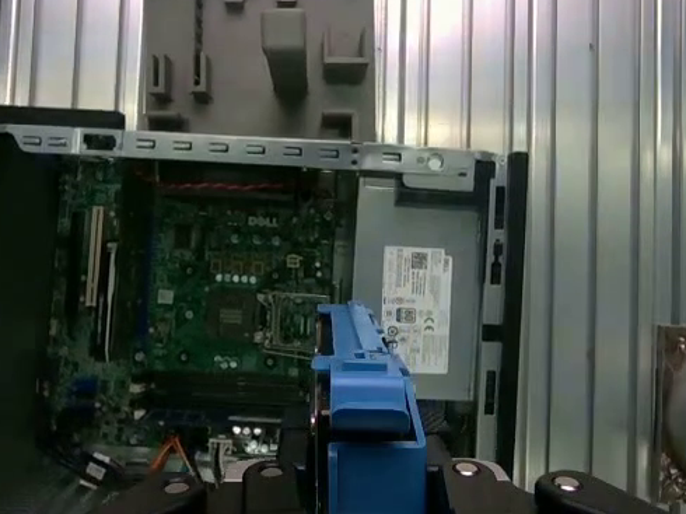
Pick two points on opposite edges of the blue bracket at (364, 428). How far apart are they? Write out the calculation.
Real size ~ 2.1 cm
Opposite edges: (331, 431), (420, 423)
Apparent size = sqrt((420 - 331)**2 + (431 - 423)**2) = 89 px
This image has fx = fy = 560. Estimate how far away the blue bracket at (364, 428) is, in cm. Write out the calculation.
Depth = focal length * real size / apparent size = 560 * 2.1 / 89 = 13.2 cm
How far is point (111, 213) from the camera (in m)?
0.477
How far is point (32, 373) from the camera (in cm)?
44.5
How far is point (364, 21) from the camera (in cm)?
50.7
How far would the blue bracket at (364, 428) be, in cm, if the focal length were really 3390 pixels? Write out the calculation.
Depth = focal length * real size / apparent size = 3390 * 2.1 / 89 = 80.0 cm
